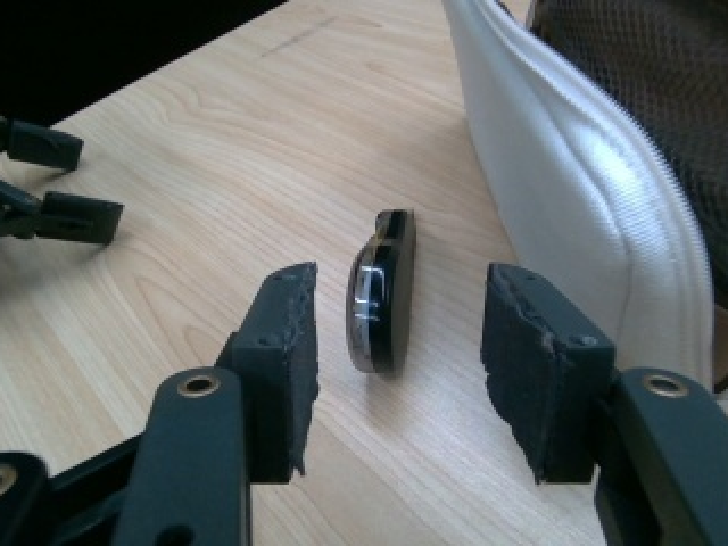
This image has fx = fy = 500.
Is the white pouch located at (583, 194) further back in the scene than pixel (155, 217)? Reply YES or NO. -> NO
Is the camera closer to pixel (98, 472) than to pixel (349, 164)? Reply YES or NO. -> YES
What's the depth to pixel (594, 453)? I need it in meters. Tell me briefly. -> Pixel (594, 453) sits about 0.073 meters away.
